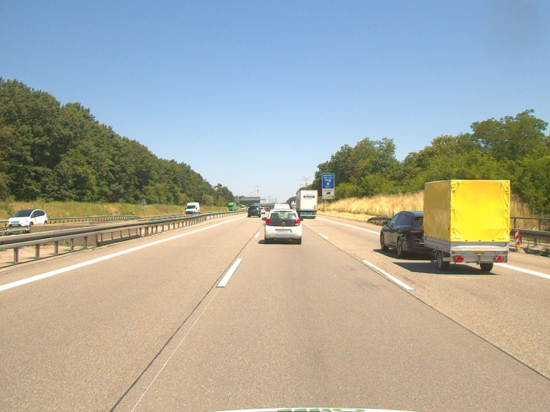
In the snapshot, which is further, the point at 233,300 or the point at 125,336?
the point at 233,300

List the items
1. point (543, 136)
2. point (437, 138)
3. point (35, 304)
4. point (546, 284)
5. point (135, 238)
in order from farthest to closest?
1. point (437, 138)
2. point (543, 136)
3. point (135, 238)
4. point (546, 284)
5. point (35, 304)

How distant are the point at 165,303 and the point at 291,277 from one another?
407cm

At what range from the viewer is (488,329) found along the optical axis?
23.7 feet

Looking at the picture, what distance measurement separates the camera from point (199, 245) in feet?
74.1

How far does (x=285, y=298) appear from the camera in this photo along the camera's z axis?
950 cm

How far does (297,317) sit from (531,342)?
3.05m

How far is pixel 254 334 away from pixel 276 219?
1589 cm

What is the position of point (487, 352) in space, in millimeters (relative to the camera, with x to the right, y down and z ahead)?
(2299, 1512, 5935)

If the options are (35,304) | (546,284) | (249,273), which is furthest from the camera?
(249,273)

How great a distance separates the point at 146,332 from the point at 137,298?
2.54m

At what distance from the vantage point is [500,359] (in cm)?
571

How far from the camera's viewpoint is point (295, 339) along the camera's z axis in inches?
256

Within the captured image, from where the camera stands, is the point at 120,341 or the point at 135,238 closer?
the point at 120,341

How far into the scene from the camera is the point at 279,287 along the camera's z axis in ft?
35.4

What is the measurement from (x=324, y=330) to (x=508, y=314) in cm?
319

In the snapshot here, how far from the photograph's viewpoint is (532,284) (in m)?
11.7

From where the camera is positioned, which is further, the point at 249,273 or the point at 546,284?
the point at 249,273

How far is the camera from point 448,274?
43.5 ft

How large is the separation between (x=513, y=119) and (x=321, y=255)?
54.8m

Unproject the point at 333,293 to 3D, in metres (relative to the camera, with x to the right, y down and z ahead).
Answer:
(1.08, 1.53, 10.22)

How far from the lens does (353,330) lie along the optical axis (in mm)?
7013

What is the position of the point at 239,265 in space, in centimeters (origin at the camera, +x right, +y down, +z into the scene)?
(-95, 150, 1480)
